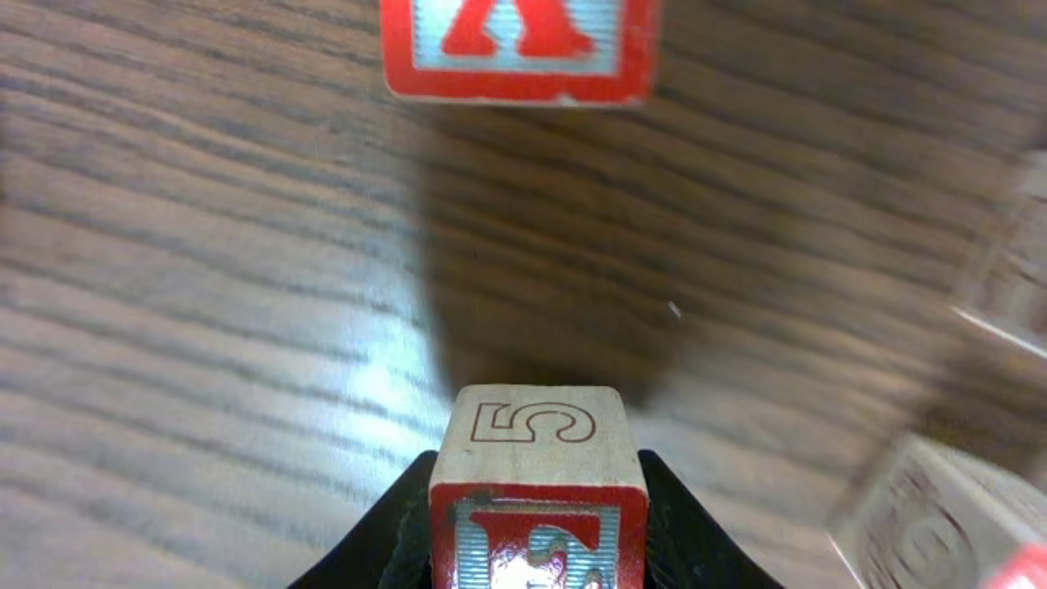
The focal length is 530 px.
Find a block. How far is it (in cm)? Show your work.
Location: (535, 485)
Opposite edges: (431, 486), (645, 486)
Apparent size = 645 - 431 = 214 px
Physical size ~ 2.9 cm
Distance from the camera = focal length * physical size / apparent size = 530 * 2.9 / 214 = 7.2 cm
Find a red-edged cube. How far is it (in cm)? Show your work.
Location: (543, 51)
Opposite edges: (385, 52), (653, 52)
Apparent size = 653 - 385 = 268 px
Physical size ~ 3.0 cm
Distance from the camera = focal length * physical size / apparent size = 530 * 3.0 / 268 = 5.9 cm
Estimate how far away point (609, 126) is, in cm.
8.9
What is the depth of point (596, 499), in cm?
7.2
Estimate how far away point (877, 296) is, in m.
0.097
